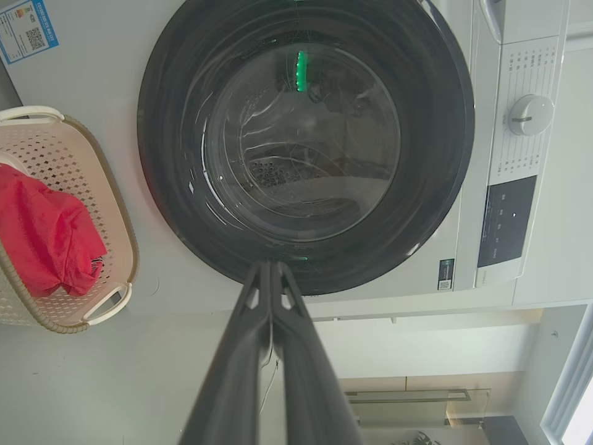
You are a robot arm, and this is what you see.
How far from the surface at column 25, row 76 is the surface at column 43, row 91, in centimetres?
Somewhere around 3.0 cm.

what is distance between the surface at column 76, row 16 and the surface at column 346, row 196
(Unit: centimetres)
Roughly 40.9 cm in a straight line.

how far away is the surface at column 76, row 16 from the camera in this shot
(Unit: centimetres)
I'd say 33.9 cm.

